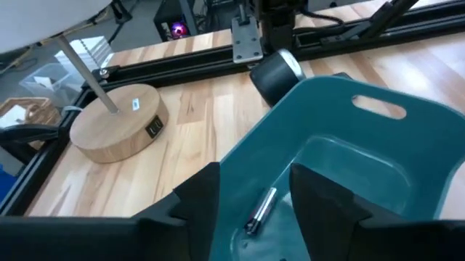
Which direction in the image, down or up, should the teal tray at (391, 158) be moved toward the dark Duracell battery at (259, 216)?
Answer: down
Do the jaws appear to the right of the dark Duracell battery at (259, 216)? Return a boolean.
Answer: false
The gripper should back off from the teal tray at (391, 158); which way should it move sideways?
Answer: left
